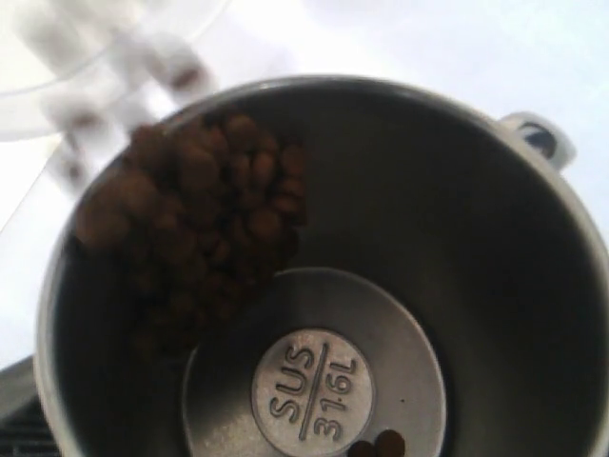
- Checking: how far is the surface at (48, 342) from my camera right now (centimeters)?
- approx. 7.1 centimeters
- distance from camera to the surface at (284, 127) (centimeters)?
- approx. 9.9 centimeters
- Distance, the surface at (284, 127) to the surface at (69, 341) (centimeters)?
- approx. 5.6 centimeters
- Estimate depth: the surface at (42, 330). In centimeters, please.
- approx. 7.2 centimeters
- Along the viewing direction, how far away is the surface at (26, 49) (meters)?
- approx. 0.316 meters
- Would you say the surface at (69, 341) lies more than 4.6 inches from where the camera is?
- no
